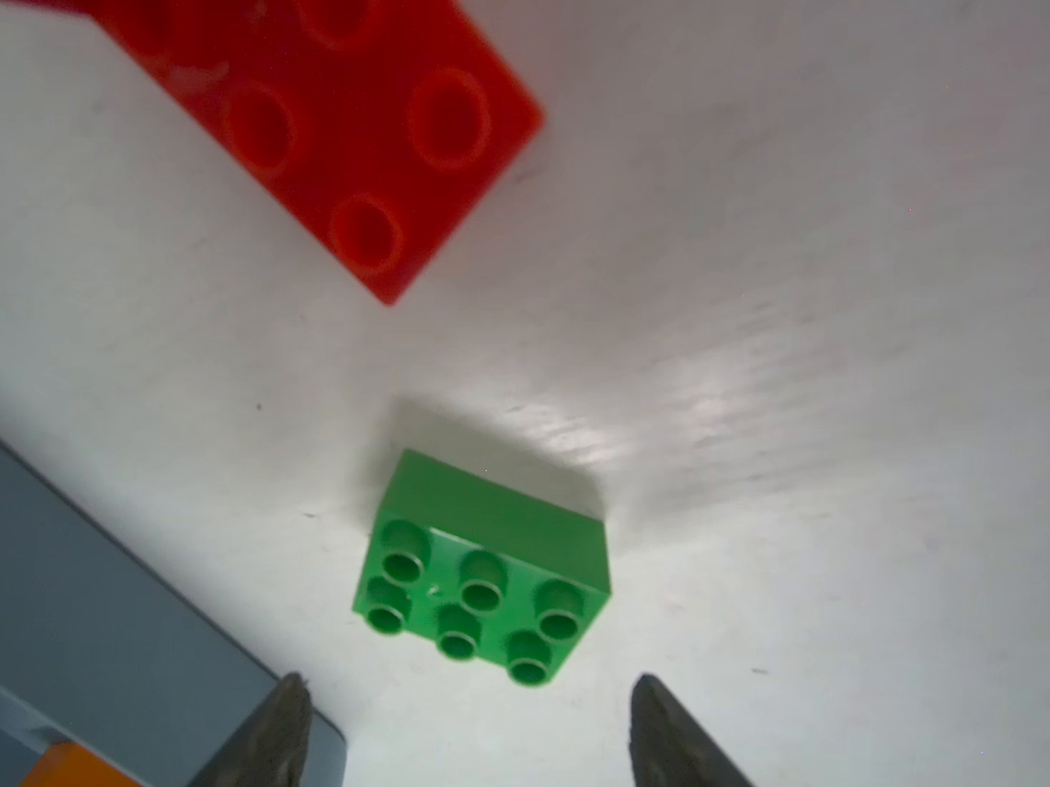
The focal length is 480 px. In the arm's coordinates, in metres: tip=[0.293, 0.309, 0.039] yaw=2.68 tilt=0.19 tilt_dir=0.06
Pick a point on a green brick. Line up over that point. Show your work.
Green brick: pixel (484, 567)
Spot straight below the gripper: (473, 650)
Offset right in the picture ≈ 0.002 m
Offset up in the picture ≈ 0.023 m
Picture right, in the arm's axes = (cos(yaw), sin(yaw)) = (cos(2.68), sin(2.68)) = (-0.895, 0.445)
Picture up, in the arm's axes = (-sin(yaw), cos(yaw)) = (-0.445, -0.895)
Move = offset right × picture right + offset up × picture up = 0.002 × (-0.895, 0.445) + 0.023 × (-0.445, -0.895) = (-0.012, -0.020) m
Target = tip + move = (0.293, 0.309) + (-0.012, -0.020) = (0.281, 0.289) m
Length of the move = √((-0.012)² + (-0.020)²) = 0.023 m
Lined up before moving (within 0.02 m)? 0.023 ≥ 0.02, so no
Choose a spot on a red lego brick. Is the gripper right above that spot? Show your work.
Red lego brick: pixel (365, 102)
Spot straight below the gripper: (473, 650)
Offset right in the picture ≈ -0.014 m
Offset up in the picture ≈ 0.093 m
Picture right, in the arm's axes = (cos(yaw), sin(yaw)) = (cos(2.68), sin(2.68)) = (-0.895, 0.445)
Picture up, in the arm's axes = (-sin(yaw), cos(yaw)) = (-0.445, -0.895)
Move = offset right × picture right + offset up × picture up = -0.014 × (-0.895, 0.445) + 0.093 × (-0.445, -0.895) = (-0.029, -0.089) m
Target = tip + move = (0.293, 0.309) + (-0.029, -0.089) = (0.264, 0.220) m
Length of the move = √((-0.029)² + (-0.089)²) = 0.094 m
Lined up (within 0.02 m)? 0.094 ≥ 0.02, so no
